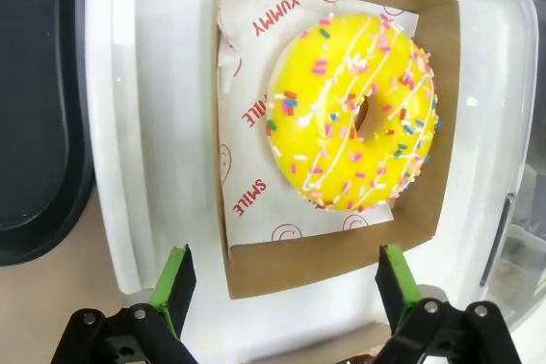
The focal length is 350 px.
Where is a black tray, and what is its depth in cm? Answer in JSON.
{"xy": [26, 141], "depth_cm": 12.8}
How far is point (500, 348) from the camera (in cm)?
7.0
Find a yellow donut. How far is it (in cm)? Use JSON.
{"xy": [350, 59], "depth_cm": 13.5}
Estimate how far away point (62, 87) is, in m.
0.13
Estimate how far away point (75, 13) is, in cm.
12.1
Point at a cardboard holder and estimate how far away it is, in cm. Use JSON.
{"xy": [274, 266], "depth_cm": 16.7}
